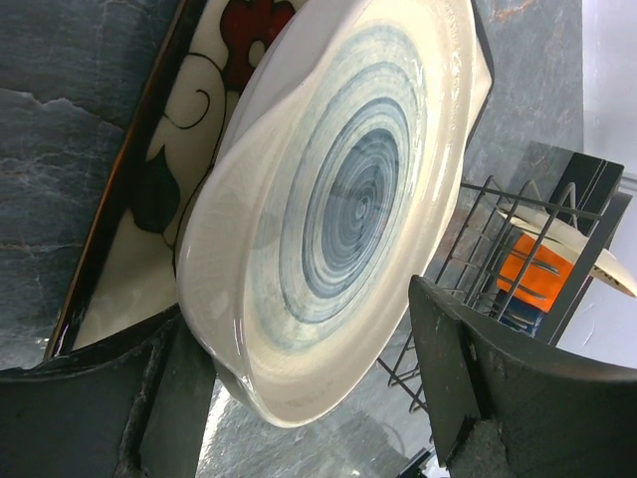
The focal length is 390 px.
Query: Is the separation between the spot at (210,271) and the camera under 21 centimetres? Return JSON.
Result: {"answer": true}
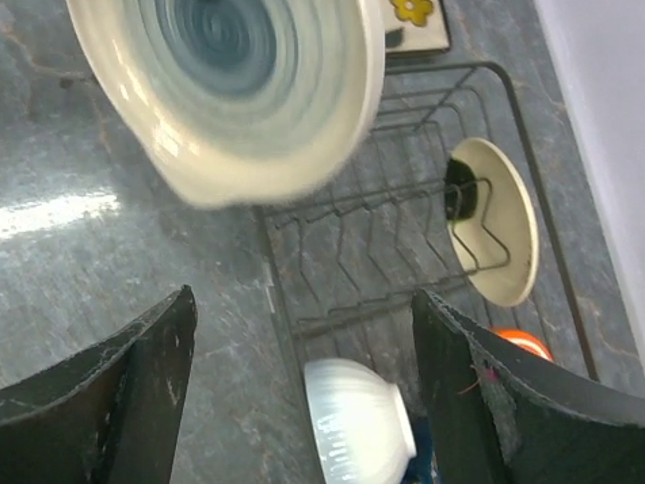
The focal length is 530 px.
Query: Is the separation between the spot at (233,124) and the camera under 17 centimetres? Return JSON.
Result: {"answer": false}
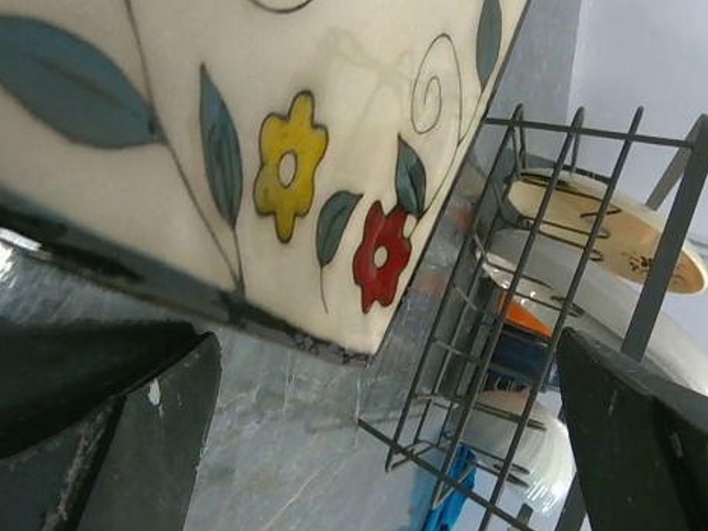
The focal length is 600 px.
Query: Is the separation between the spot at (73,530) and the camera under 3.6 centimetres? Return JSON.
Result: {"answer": false}
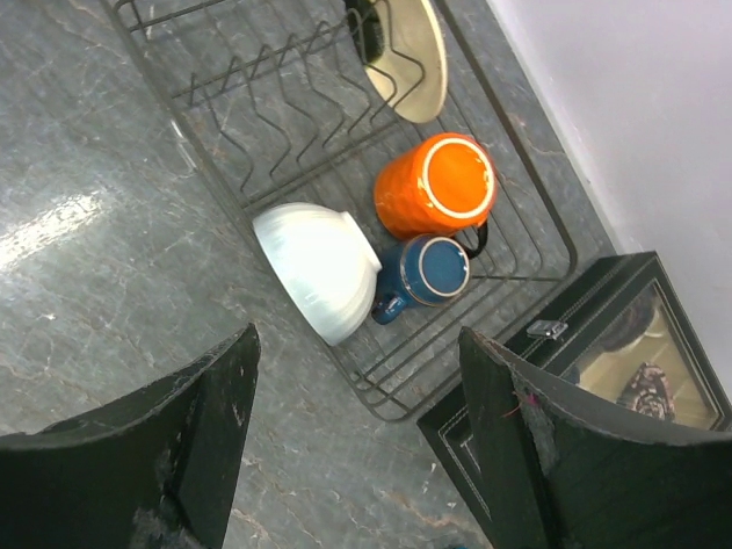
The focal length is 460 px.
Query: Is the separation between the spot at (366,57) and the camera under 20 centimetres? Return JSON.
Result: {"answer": false}
